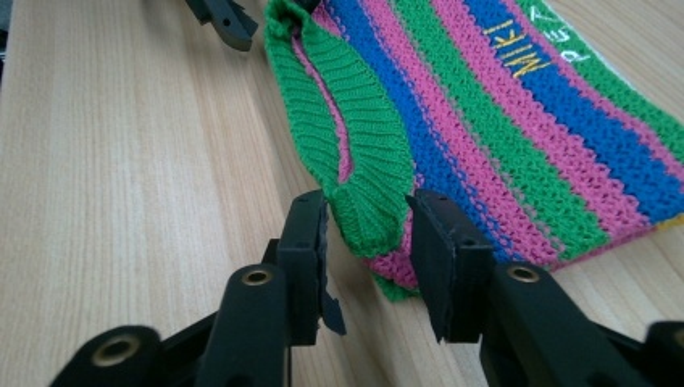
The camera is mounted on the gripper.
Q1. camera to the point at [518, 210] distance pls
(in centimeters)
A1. 10.0

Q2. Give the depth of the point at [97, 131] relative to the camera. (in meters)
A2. 0.151

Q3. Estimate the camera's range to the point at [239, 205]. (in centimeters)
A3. 13.4

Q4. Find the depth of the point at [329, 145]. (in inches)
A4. 5.0

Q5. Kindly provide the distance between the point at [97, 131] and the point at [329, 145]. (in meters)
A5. 0.105

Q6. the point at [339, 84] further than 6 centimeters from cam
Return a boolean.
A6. True

